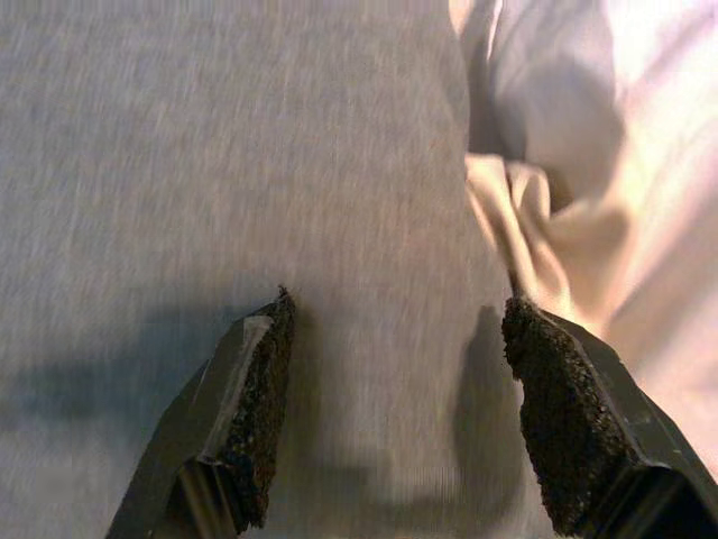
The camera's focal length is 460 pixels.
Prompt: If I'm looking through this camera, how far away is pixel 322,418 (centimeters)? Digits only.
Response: 11.1

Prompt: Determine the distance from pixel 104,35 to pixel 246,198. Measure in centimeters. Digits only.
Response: 5.4

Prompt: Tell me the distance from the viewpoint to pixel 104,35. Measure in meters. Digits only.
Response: 0.112

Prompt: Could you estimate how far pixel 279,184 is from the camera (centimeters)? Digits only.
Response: 11.3

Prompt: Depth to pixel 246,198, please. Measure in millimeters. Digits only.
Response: 111

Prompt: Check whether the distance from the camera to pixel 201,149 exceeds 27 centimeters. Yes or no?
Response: no

